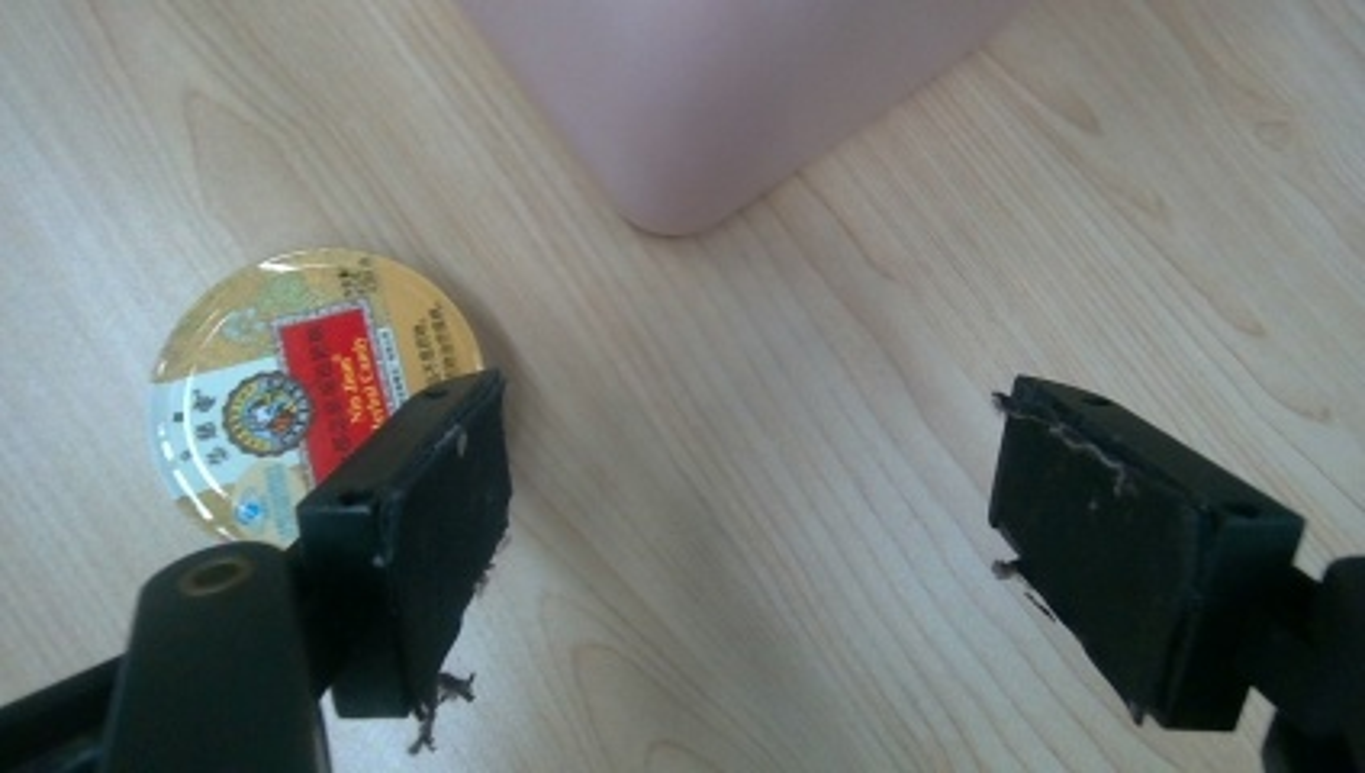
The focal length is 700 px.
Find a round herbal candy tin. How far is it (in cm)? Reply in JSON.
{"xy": [323, 333], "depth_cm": 15.4}
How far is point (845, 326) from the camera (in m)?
0.199
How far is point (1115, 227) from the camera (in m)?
0.222
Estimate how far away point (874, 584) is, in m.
0.187
